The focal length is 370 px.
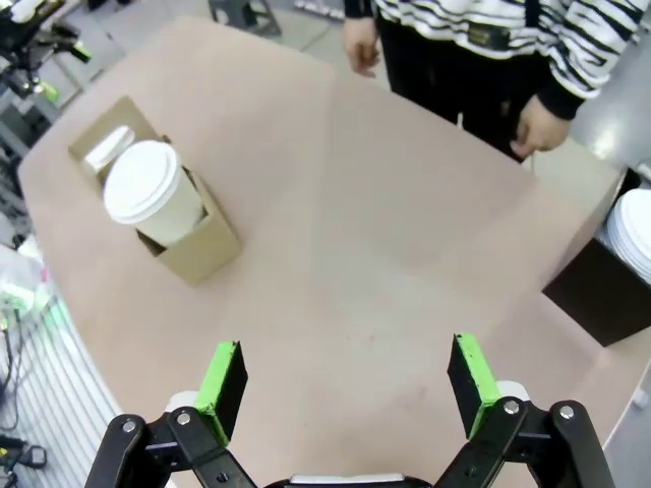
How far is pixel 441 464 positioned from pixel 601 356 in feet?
0.725

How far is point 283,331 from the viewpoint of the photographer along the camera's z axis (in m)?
0.413

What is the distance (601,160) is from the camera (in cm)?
137.7

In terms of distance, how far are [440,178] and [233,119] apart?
34.6 centimetres

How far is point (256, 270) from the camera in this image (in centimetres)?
45.1

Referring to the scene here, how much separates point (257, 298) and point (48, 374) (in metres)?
0.576

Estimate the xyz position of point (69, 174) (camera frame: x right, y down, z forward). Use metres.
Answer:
(-0.522, -0.159, 0.616)

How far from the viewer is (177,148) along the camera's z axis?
1.872ft

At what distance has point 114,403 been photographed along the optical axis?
55.8 centimetres

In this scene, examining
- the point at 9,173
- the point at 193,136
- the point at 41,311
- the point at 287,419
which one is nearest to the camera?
the point at 287,419

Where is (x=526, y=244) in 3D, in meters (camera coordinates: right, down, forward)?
(0.242, -0.009, 0.402)

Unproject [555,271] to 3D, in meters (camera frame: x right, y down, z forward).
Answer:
(0.271, 0.023, 0.378)

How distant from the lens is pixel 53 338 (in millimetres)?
635

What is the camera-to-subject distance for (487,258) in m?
0.405

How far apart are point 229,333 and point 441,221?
290 millimetres

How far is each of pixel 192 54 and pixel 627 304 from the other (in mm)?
866

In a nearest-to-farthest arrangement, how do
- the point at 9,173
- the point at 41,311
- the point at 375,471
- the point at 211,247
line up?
the point at 375,471 < the point at 211,247 < the point at 41,311 < the point at 9,173

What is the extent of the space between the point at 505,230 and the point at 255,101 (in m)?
0.439

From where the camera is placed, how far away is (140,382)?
41.5 centimetres

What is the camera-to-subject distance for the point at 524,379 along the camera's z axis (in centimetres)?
34.2

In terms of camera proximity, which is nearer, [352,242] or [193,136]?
[352,242]

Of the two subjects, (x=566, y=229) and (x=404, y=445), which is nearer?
(x=404, y=445)

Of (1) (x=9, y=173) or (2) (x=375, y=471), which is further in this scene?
(1) (x=9, y=173)
